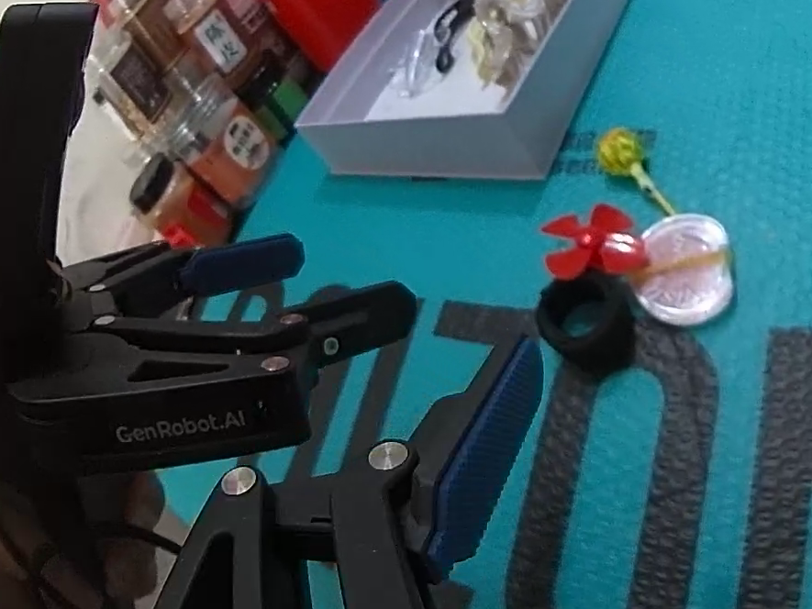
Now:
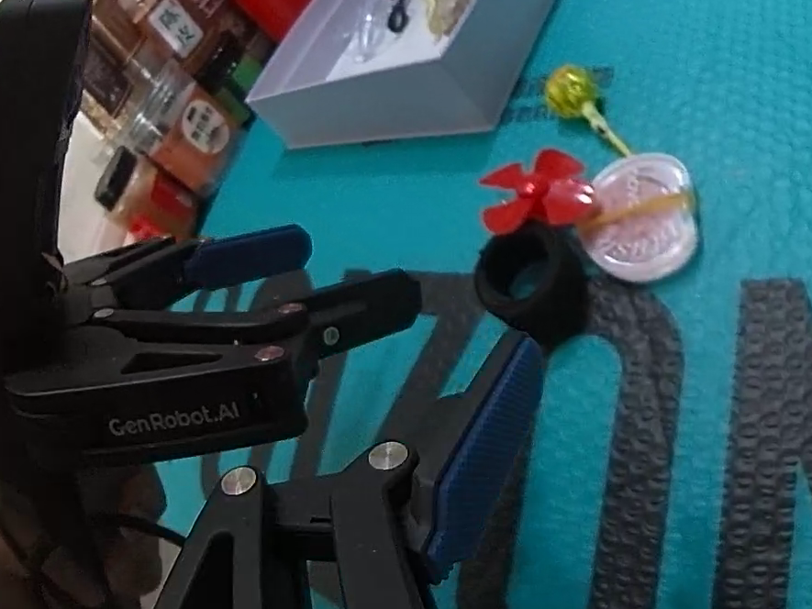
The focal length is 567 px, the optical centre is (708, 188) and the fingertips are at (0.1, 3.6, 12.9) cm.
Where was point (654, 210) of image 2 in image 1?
[696, 265]
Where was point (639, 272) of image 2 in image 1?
[683, 318]
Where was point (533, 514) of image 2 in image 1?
[581, 520]
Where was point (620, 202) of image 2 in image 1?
[666, 256]
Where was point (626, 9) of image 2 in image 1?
[666, 75]
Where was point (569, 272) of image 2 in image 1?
[621, 315]
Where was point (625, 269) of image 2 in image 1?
[670, 314]
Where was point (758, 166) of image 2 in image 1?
[786, 230]
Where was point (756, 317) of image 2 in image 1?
[780, 359]
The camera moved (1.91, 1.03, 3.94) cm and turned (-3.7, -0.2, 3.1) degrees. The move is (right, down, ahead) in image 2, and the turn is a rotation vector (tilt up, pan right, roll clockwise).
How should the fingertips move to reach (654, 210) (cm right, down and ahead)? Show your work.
Match in image 1: (696, 265)
Lens distortion: small
With the camera's turn undone = (696, 265) rotated by (3.7, 0.2, -3.1) degrees = (701, 228)
Parallax in x = 701 - 654 = 47 px
Pixels from centre = 701 - 708 = -7 px
Depth = (focal length * move right - pixels from centre * move ahead) / parallax = (567 * 1.91 - (-7) * 3.94) / 47 = (1082.97 - (-27.58)) / 47 = 1110.55 / 47 = 23.6 cm
Right of the camera = (x - centre x) * depth / focal length = (654 - 708) * 23.6 / 567 = -2.2 cm
Down from the camera = (y - centre y) * depth / focal length = (210 - 188) * 23.6 / 567 = 0.9 cm
Offset = (right, down, depth) - fingertips = (-2.2, 0.9, 23.6) - (0.1, 3.6, 12.9) = (-2.3, -2.7, 10.7) cm
If I closed now, would that point be between the fingertips? no
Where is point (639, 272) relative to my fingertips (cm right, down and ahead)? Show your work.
Match in image 1: (683, 318)
Lens distortion: small
With the camera's turn undone = (683, 318) rotated by (3.7, 0.2, -3.1) degrees = (691, 281)
Parallax in x = 691 - 639 = 52 px
Pixels from centre = 691 - 708 = -17 px
Depth = (focal length * move right - pixels from centre * move ahead) / parallax = (567 * 1.91 - (-17) * 3.94) / 52 = (1082.97 - (-66.98)) / 52 = 1149.95 / 52 = 22.1 cm
Right of the camera = (x - centre x) * depth / focal length = (639 - 708) * 22.1 / 567 = -2.7 cm
Down from the camera = (y - centre y) * depth / focal length = (272 - 188) * 22.1 / 567 = 3.3 cm
Offset = (right, down, depth) - fingertips = (-2.7, 3.3, 22.1) - (0.1, 3.6, 12.9) = (-2.8, -0.3, 9.2) cm
If I closed now, would that point be between the fingertips? no
